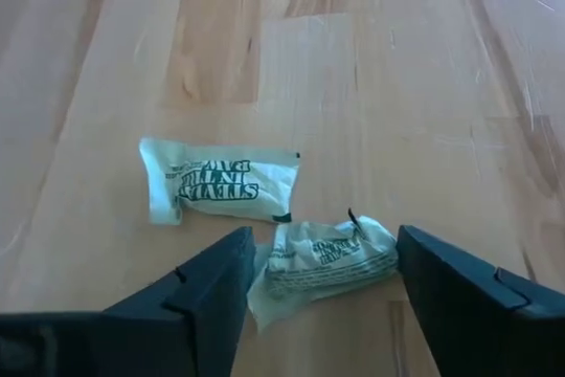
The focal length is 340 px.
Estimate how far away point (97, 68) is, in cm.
15.7
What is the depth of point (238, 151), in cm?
12.5
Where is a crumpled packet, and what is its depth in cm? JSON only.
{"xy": [324, 257], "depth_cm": 10.2}
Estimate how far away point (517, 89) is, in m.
0.127
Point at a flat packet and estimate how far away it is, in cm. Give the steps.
Position in the image: (220, 180)
Endpoints: (149, 180), (290, 193)
Span in the image = sqrt((290 - 149)^2 + (193 - 180)^2) = 142 px
Actual span: about 5.2 cm
Distance from the camera = focal length * actual span / span in the image = 340 * 5.2 / 142 = 12.5 cm
